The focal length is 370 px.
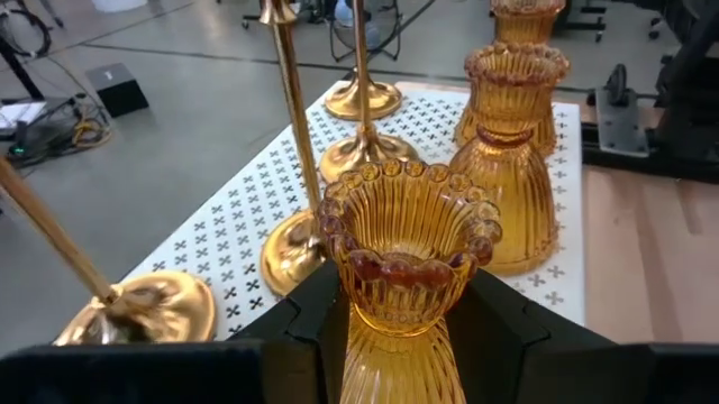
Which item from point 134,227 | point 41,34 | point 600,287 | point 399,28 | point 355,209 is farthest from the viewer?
point 399,28

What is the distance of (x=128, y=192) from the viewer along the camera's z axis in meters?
1.882

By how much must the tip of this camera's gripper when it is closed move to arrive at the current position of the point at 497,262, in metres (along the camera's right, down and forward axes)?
(0.053, 0.008, 0.062)

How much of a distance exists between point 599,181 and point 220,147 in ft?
6.759

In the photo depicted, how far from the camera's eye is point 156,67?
321.6 cm

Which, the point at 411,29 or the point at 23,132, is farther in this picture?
the point at 411,29

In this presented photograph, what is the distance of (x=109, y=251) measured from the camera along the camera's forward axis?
1.576 m

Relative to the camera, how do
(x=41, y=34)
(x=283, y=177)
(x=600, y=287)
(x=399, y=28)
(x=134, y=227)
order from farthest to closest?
(x=399, y=28)
(x=41, y=34)
(x=134, y=227)
(x=600, y=287)
(x=283, y=177)

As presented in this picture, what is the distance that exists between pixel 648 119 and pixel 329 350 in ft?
1.778

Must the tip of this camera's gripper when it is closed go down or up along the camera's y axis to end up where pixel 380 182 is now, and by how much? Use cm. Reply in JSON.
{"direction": "up", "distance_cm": 2.6}

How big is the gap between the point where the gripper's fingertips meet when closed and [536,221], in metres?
0.099

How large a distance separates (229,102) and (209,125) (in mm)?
299

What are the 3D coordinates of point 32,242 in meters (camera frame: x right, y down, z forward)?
(-1.536, 0.176, 1.671)

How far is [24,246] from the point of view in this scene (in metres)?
1.662

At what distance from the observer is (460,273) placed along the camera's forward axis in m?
0.078

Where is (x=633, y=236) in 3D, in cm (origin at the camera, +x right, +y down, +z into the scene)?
(26.9, 3.1, 35.8)

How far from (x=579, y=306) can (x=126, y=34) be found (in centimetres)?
498.9

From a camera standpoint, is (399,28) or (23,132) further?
(399,28)

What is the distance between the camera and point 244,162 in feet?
6.569

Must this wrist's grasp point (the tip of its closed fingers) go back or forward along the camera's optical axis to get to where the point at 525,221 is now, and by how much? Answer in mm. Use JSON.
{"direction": "forward", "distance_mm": 64}

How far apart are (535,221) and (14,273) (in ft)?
6.916

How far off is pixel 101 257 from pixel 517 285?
1.847 meters

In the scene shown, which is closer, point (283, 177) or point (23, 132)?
point (283, 177)

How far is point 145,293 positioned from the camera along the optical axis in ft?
0.521

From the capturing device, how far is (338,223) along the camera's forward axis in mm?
88

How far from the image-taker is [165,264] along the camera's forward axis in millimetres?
193

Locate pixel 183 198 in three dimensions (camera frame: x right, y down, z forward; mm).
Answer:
(-895, -35, 1810)
